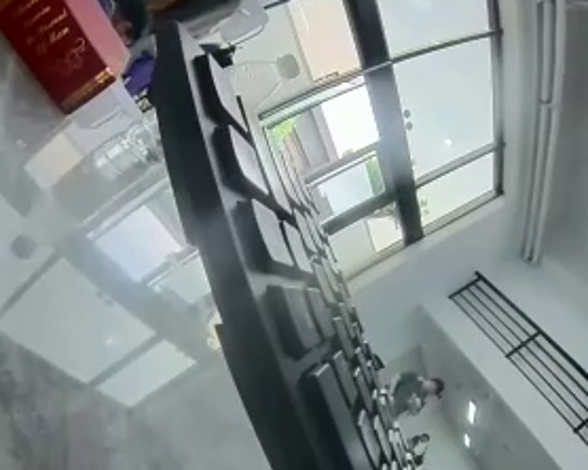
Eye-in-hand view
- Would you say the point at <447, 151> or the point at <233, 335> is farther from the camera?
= point at <447, 151>
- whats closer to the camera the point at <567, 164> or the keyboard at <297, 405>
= keyboard at <297, 405>
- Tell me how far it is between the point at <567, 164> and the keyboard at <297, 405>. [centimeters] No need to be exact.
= 497
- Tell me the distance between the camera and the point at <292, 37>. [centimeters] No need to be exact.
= 290
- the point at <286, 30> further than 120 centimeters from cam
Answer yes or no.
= Yes
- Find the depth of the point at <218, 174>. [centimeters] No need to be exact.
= 8
